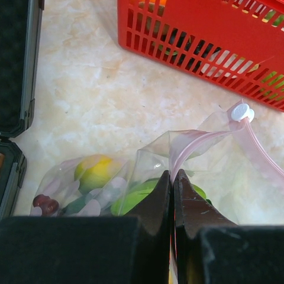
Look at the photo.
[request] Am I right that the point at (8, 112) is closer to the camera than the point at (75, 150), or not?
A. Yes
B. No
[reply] A
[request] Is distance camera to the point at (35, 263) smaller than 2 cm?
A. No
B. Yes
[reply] A
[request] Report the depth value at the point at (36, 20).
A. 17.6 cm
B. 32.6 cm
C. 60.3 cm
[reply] B
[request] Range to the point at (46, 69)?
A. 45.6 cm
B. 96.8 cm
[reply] A
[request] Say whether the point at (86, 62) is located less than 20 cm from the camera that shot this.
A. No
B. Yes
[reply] A
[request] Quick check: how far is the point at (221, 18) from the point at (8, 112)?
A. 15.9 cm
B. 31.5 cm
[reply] B
